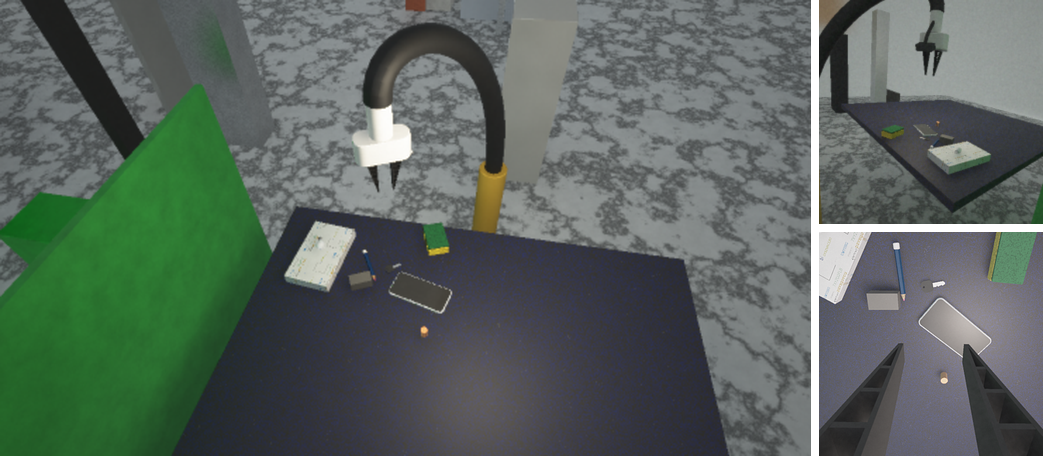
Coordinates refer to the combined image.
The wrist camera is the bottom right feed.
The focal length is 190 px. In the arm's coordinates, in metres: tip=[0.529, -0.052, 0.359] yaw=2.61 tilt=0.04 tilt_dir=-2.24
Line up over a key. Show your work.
Key: at (930, 285)
Going straight down, the gripper lands at: (933, 276)
Offset right in the image: about -0.006 m
Offset up in the image: about -0.017 m
Image right, in the arm's axes = (cos(yaw), sin(yaw)) = (cos(2.61), sin(2.61)) = (-0.862, 0.507)
Image up, in the arm's axes = (-sin(yaw), cos(yaw)) = (-0.507, -0.862)
Move = offset right * image right + offset up * image up = -0.006 * (-0.862, 0.507) + (-0.017) * (-0.507, -0.862) = (0.014, 0.012) m
Goal = tip + move = (0.529, -0.052) + (0.014, 0.012) = (0.543, -0.040) m
Length of the move = sqrt(0.014^2 + 0.012^2) = 0.018 m
Already lined up (within 0.02 m)? 0.018 < 0.02, so yes
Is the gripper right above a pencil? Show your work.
Pencil: at (899, 269)
Going straight down, the gripper lands at: (933, 276)
Offset right in the image: about -0.063 m
Offset up in the image: about 0.014 m
Image right, in the arm's axes = (cos(yaw), sin(yaw)) = (cos(2.61), sin(2.61)) = (-0.862, 0.507)
Image up, in the arm's axes = (-sin(yaw), cos(yaw)) = (-0.507, -0.862)
Move = offset right * image right + offset up * image up = -0.063 * (-0.862, 0.507) + 0.014 * (-0.507, -0.862) = (0.047, -0.044) m
Goal = tip + move = (0.529, -0.052) + (0.047, -0.044) = (0.576, -0.096) m
Length of the move = sqrt(0.047^2 + (-0.044)^2) = 0.064 m
Lined up (within 0.02 m)? 0.064 >= 0.02, so no
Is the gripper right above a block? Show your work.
Block: at (883, 300)
Going straight down, the gripper lands at: (933, 276)
Offset right in the image: about -0.093 m
Offset up in the image: about -0.039 m
Image right, in the arm's axes = (cos(yaw), sin(yaw)) = (cos(2.61), sin(2.61)) = (-0.862, 0.507)
Image up, in the arm's axes = (-sin(yaw), cos(yaw)) = (-0.507, -0.862)
Move = offset right * image right + offset up * image up = -0.093 * (-0.862, 0.507) + (-0.039) * (-0.507, -0.862) = (0.100, -0.014) m
Goal = tip + move = (0.529, -0.052) + (0.100, -0.014) = (0.629, -0.066) m
Length of the move = sqrt(0.100^2 + (-0.014)^2) = 0.101 m
Lined up (within 0.02 m)? 0.101 >= 0.02, so no
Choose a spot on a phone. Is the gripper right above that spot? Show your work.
Phone: at (953, 328)
Going straight down, the gripper lands at: (933, 276)
Offset right in the image: about 0.041 m
Offset up in the image: about -0.103 m
Image right, in the arm's axes = (cos(yaw), sin(yaw)) = (cos(2.61), sin(2.61)) = (-0.862, 0.507)
Image up, in the arm's axes = (-sin(yaw), cos(yaw)) = (-0.507, -0.862)
Move = offset right * image right + offset up * image up = 0.041 * (-0.862, 0.507) + (-0.103) * (-0.507, -0.862) = (0.017, 0.110) m
Goal = tip + move = (0.529, -0.052) + (0.017, 0.110) = (0.546, 0.058) m
Length of the move = sqrt(0.017^2 + 0.110^2) = 0.111 m
Lined up (within 0.02 m)? 0.111 >= 0.02, so no
